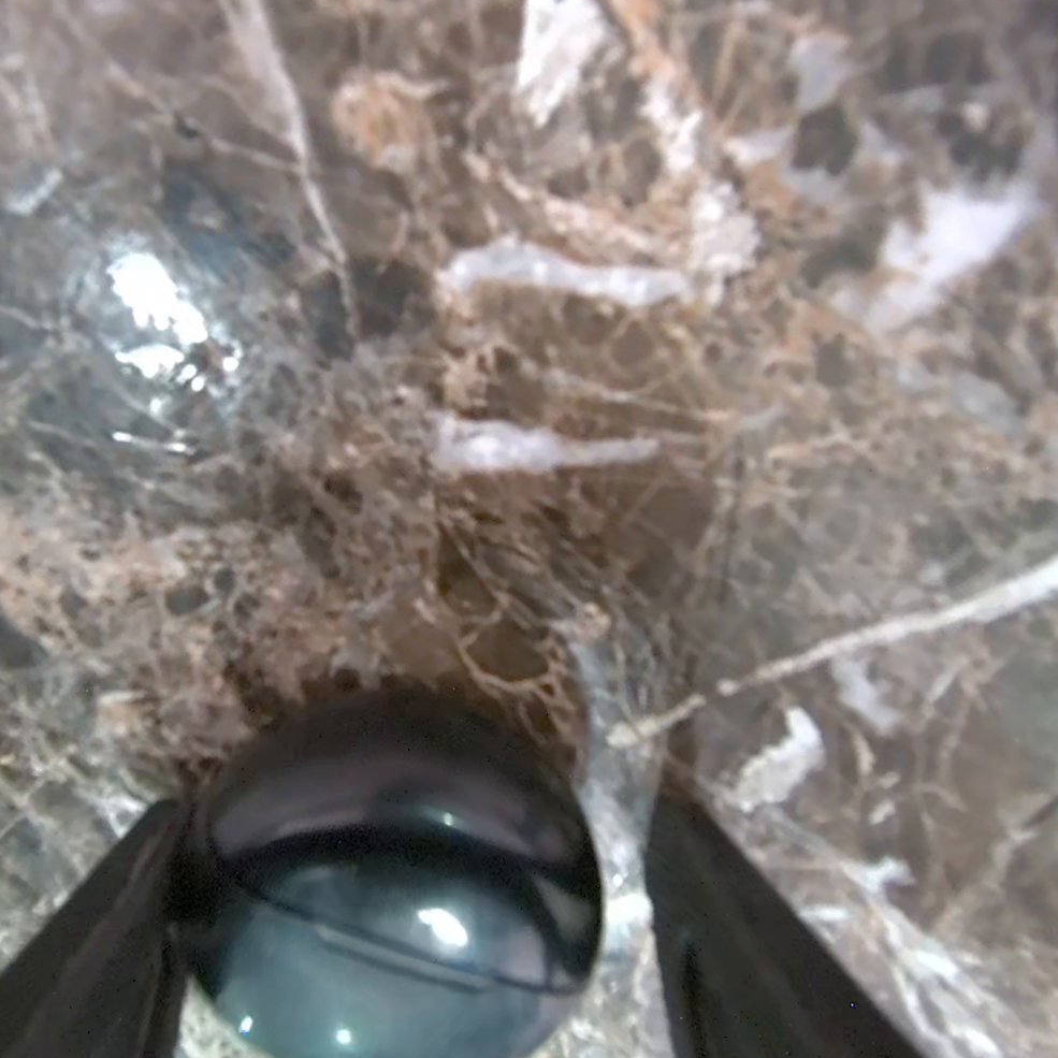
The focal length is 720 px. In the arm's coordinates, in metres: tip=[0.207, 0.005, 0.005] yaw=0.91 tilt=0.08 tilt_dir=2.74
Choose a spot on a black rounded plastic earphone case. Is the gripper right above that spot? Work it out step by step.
Black rounded plastic earphone case: at (364, 886)
Where the gripper would land: (425, 839)
Gap right in the image ~ -0.006 m
Gap up in the image ~ 0.013 m, after correcting for the viewing angle (in raw pixels, the point is below the landing spot)
Image right, in the arm's axes = (cos(yaw), sin(yaw)) = (cos(0.91), sin(0.91)) = (0.614, 0.790)
Image up, in the arm's axes = (-sin(yaw), cos(yaw)) = (-0.790, 0.614)
Move = gap right * image right + gap up * image up = -0.006 * (0.614, 0.790) + 0.013 * (-0.790, 0.614) = (-0.014, 0.003) m
Target = tip + move = (0.207, 0.005) + (-0.014, 0.003) = (0.193, 0.008) m
Length of the move = sqrt((-0.014)**2 + 0.003**2) = 0.014 m
Lined up (within 0.02 m)? 0.014 < 0.02, so yes
